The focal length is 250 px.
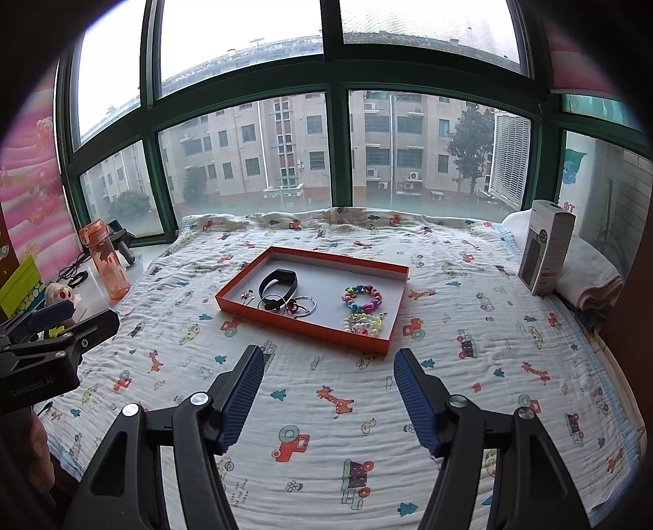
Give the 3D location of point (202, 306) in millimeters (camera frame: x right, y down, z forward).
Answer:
(-240, 46, 438)

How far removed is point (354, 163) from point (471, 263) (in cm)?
39.7

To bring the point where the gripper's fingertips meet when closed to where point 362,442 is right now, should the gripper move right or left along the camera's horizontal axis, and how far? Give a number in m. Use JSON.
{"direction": "right", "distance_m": 0.035}

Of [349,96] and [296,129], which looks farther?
[296,129]

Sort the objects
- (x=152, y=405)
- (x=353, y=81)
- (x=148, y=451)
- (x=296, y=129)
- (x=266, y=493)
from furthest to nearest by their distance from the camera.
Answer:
(x=296, y=129) > (x=353, y=81) > (x=152, y=405) > (x=266, y=493) > (x=148, y=451)

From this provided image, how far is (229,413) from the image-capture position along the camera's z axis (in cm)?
7.1

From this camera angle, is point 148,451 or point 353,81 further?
point 353,81

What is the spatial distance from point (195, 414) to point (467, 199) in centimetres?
79.4

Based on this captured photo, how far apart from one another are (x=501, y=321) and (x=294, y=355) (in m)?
0.340

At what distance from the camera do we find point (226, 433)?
0.066m

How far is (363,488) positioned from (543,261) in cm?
47.4

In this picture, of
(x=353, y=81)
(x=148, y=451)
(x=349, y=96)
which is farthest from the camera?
(x=349, y=96)

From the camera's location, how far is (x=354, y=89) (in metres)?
0.495

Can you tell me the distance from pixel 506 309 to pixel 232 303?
18.92 inches

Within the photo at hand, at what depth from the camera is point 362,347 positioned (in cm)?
33.1

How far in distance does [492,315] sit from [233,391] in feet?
1.381

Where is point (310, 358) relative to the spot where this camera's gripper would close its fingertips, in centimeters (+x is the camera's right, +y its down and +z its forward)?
(-2.4, 6.7, 20.0)

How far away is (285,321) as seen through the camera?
36.2cm

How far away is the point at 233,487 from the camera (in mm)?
177

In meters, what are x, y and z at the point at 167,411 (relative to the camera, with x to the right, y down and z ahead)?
(-0.056, 0.046, 0.067)

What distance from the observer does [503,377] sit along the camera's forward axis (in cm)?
25.9

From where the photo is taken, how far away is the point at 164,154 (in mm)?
633

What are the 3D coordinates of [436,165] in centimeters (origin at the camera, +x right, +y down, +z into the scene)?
(30.4, -32.8, 60.1)

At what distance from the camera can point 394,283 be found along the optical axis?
45.8 centimetres

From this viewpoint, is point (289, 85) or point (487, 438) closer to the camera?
point (487, 438)

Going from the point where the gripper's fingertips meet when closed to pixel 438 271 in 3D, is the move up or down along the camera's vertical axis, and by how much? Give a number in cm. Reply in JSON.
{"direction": "up", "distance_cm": 5.8}

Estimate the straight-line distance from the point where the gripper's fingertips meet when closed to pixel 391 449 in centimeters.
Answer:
17.3
